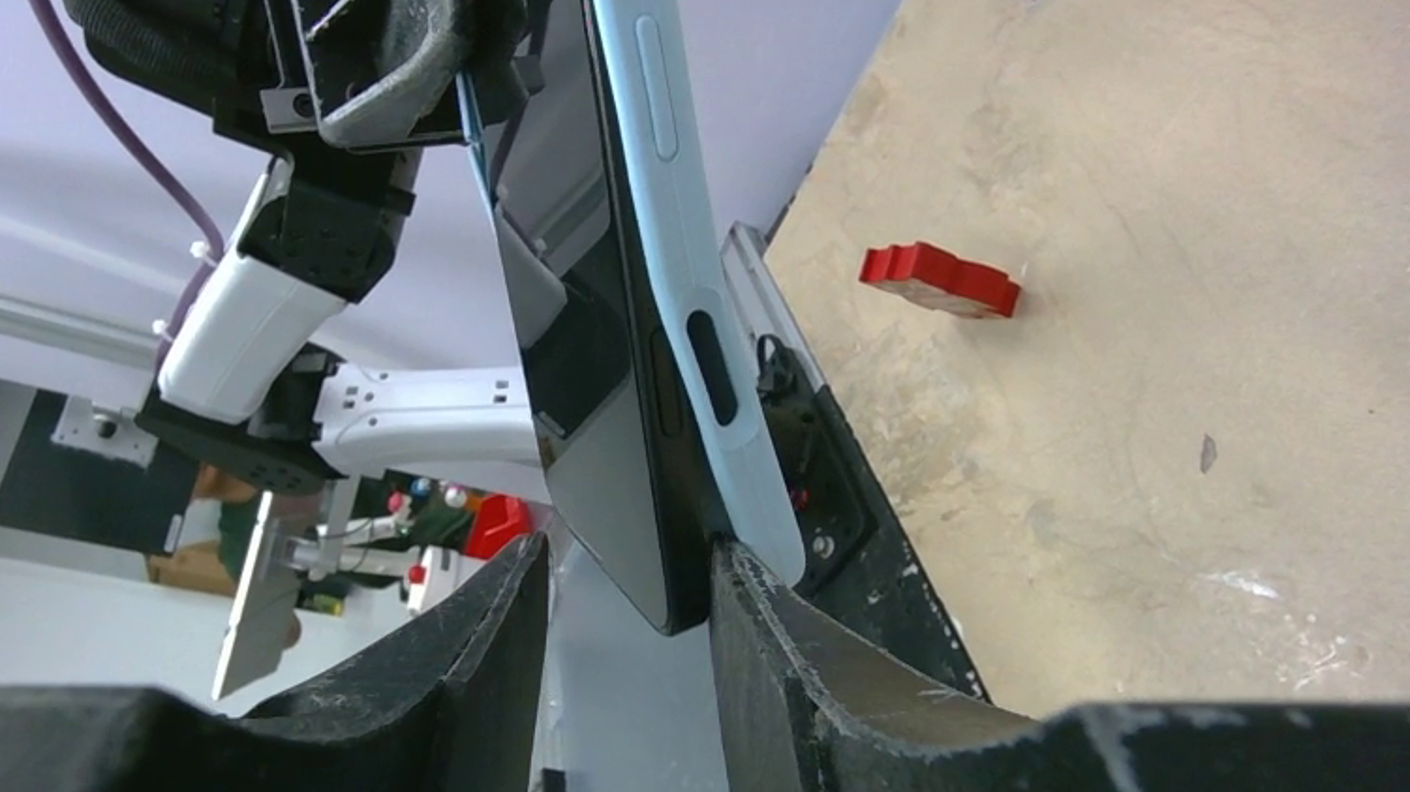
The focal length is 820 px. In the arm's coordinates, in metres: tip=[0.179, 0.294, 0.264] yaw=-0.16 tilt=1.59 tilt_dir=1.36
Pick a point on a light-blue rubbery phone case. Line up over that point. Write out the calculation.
Light-blue rubbery phone case: pixel (765, 507)
Going straight down, the gripper lands at: (653, 601)
Gap right in the image ≈ 0.019 m
Gap up in the image ≈ 0.013 m
Image right, in the arm's axes = (cos(yaw), sin(yaw)) = (cos(-0.16), sin(-0.16)) = (0.987, -0.159)
Image up, in the arm's axes = (-sin(yaw), cos(yaw)) = (0.159, 0.987)
Move = gap right × image right + gap up × image up = 0.019 × (0.987, -0.159) + 0.013 × (0.159, 0.987) = (0.021, 0.010) m
New position = tip + move = (0.179, 0.294) + (0.021, 0.010) = (0.200, 0.304) m
Length of the move = √(0.021² + 0.010²) = 0.023 m
Lined up before moving (within 0.02 m)? 0.023 ≥ 0.02, so no
